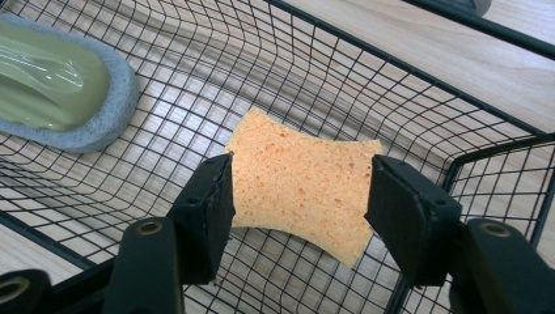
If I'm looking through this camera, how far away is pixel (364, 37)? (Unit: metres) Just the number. 0.221
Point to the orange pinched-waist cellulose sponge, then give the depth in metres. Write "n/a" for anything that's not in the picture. (301, 187), 0.169 m
